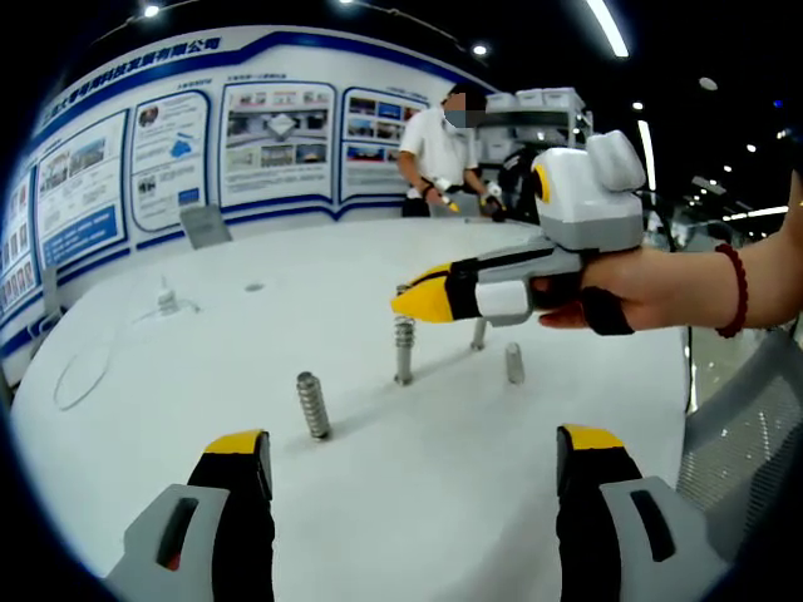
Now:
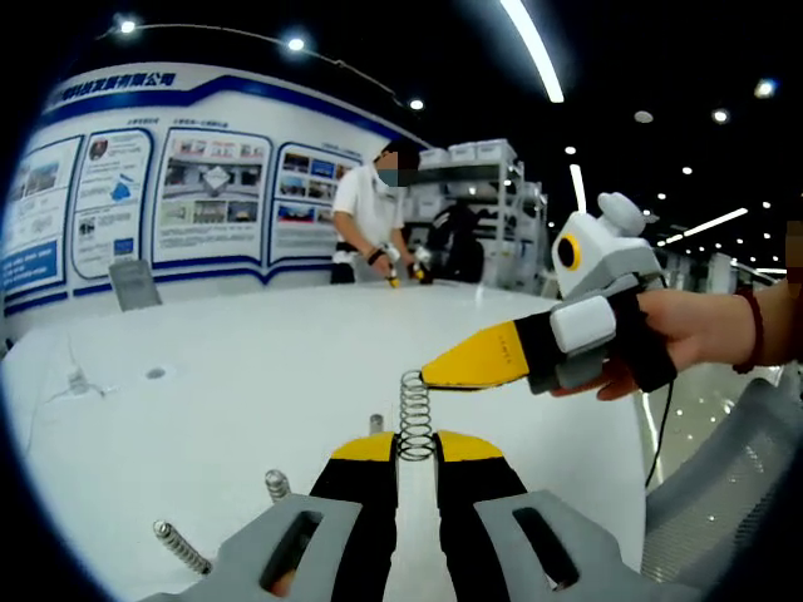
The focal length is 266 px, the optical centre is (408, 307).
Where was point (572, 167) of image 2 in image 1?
[640, 123]
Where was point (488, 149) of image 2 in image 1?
[556, 96]
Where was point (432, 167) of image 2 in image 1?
[499, 110]
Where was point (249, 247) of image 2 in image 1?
[319, 186]
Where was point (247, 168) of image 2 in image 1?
[312, 113]
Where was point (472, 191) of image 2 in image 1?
[540, 136]
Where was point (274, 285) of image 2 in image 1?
[346, 220]
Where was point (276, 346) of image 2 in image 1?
[369, 263]
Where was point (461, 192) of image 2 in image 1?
[529, 137]
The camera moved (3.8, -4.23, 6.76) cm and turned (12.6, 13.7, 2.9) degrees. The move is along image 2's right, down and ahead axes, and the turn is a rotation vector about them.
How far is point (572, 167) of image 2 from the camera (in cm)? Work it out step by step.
Match in image 1: (640, 123)
Lens distortion: too large to triangulate
Depth by eye ≈ 347.8 cm
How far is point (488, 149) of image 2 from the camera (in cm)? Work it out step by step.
Match in image 1: (556, 96)
Lens distortion: too large to triangulate
Depth by eye ≈ 202.1 cm
